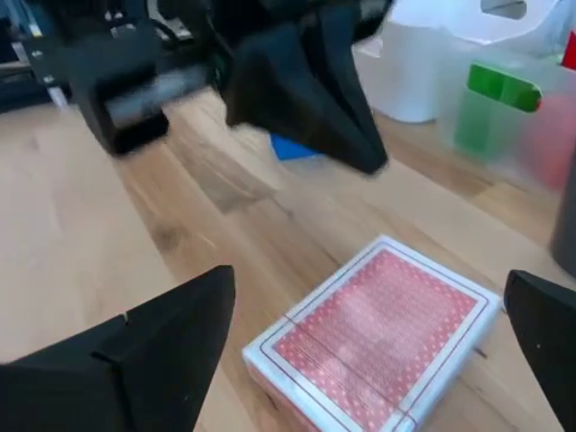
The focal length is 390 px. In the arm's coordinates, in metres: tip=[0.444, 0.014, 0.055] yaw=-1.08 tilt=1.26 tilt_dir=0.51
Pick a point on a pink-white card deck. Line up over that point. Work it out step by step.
Pink-white card deck: pixel (371, 330)
Where the gripper would land: (372, 381)
Error right in the picture ≈ 0.001 m
Error up in the picture ≈ 0.022 m
Picture right, in the arm's axes = (cos(yaw), sin(yaw)) = (cos(-1.08), sin(-1.08)) = (0.471, -0.882)
Picture up, in the arm's axes = (-sin(yaw), cos(yaw)) = (0.882, 0.471)
Move = error right × picture right + error up × picture up = 0.001 × (0.471, -0.882) + 0.022 × (0.882, 0.471) = (0.020, 0.009) m
New position = tip + move = (0.444, 0.014) + (0.020, 0.009) = (0.464, 0.023) m
Length of the move = √(0.020² + 0.009²) = 0.022 m
Lined up already (within 0.02 m)? 0.022 ≥ 0.02, so no
